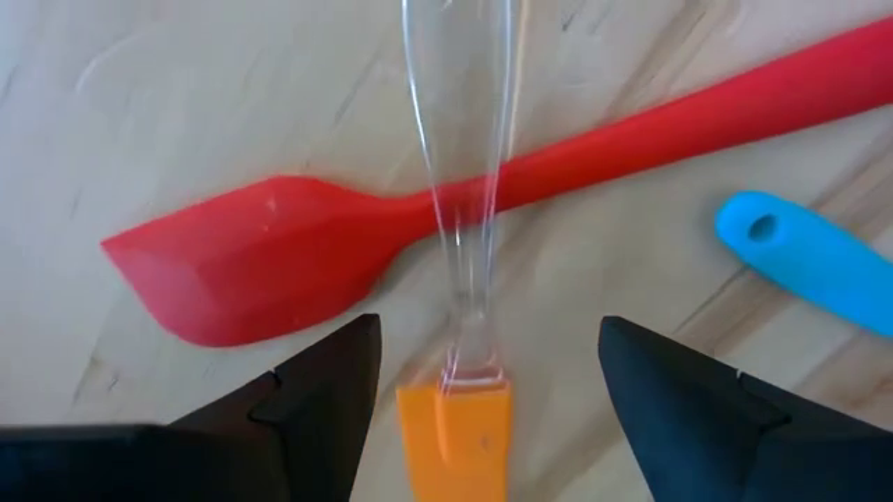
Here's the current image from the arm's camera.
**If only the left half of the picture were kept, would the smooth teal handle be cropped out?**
yes

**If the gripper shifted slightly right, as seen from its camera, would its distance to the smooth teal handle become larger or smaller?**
smaller

